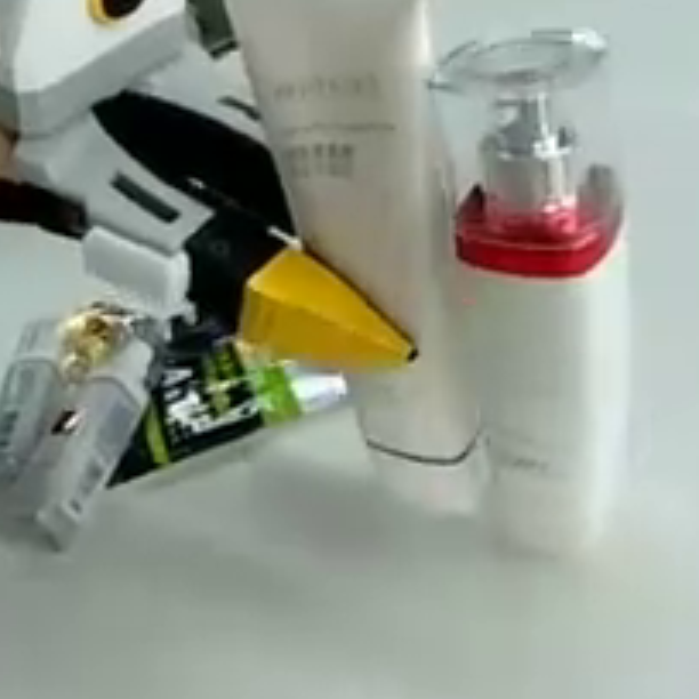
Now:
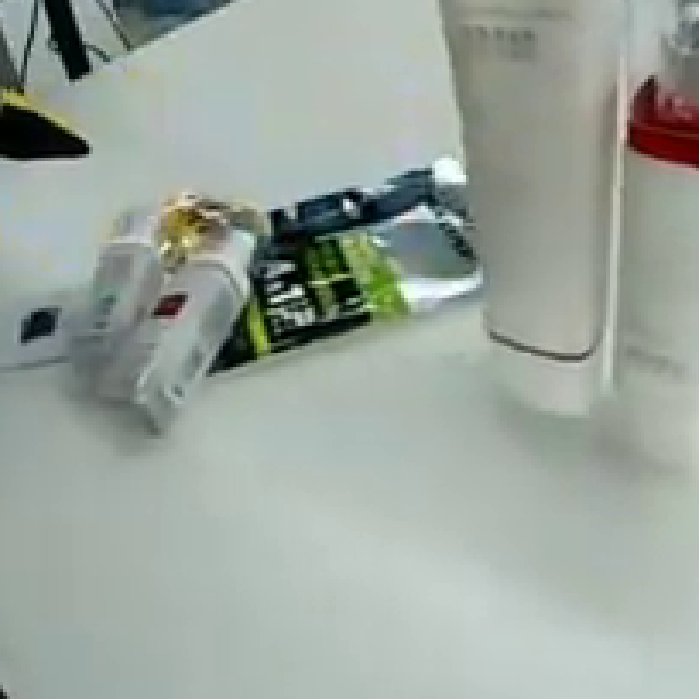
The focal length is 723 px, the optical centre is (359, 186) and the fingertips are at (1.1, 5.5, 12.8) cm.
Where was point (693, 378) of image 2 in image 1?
[563, 475]
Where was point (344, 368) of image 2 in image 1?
[242, 473]
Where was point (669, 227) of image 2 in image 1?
[513, 335]
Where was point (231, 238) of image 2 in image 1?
[128, 349]
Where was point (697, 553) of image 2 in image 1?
[592, 645]
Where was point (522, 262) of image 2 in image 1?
[378, 374]
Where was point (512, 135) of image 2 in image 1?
[345, 252]
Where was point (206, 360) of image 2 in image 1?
[104, 473]
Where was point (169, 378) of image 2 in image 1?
[67, 494]
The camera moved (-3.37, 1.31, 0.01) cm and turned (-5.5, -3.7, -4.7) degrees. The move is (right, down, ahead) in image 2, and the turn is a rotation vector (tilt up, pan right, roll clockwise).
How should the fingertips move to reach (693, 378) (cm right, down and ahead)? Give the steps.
Match in image 1: (563, 475)
Lens distortion: too large to triangulate
Estimated depth ≈ 19.4 cm
Right of the camera ≈ 10.0 cm
Down from the camera ≈ 5.8 cm
Offset = (right, down, depth) - fingertips = (10.0, 5.8, 19.4) - (1.1, 5.5, 12.8) = (8.9, 0.3, 6.6) cm
Between the fingers? no
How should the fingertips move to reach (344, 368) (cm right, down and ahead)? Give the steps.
Match in image 1: (242, 473)
Lens distortion: too large to triangulate
Estimated depth ≈ 29.4 cm
Right of the camera ≈ -0.6 cm
Down from the camera ≈ 7.6 cm
Offset = (right, down, depth) - fingertips = (-0.6, 7.6, 29.4) - (1.1, 5.5, 12.8) = (-1.7, 2.1, 16.6) cm
Between the fingers? no
